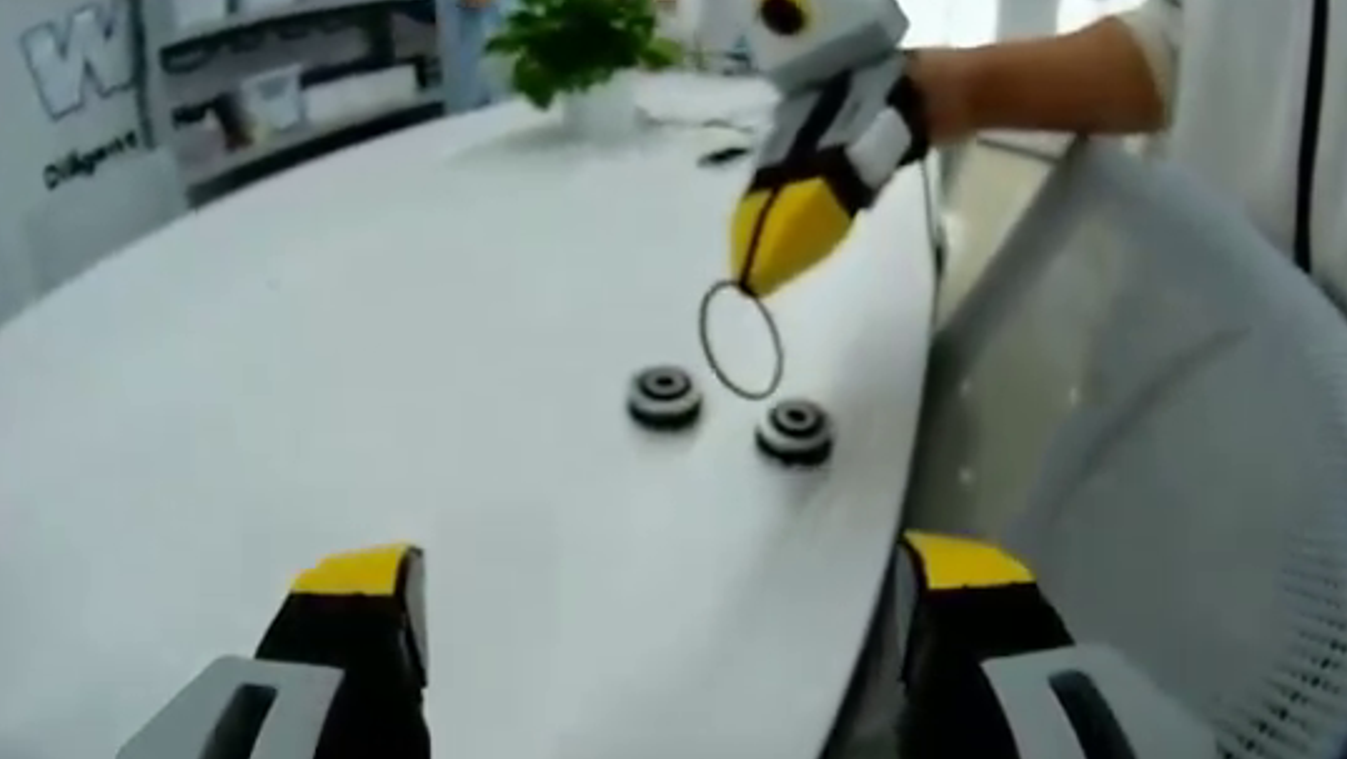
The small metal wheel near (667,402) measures 4.0 centimetres across.
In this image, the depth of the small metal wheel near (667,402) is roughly 28.6 centimetres.
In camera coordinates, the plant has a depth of 81.1 centimetres.
